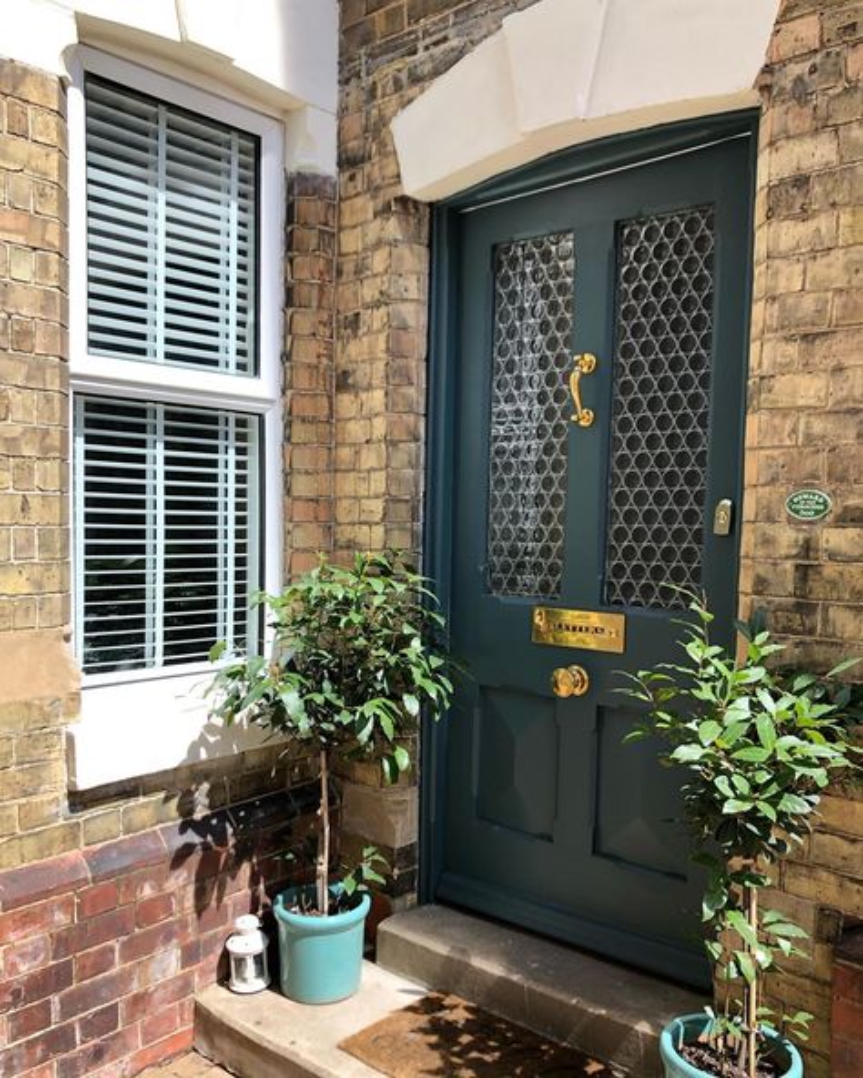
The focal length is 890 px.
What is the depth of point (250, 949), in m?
2.93
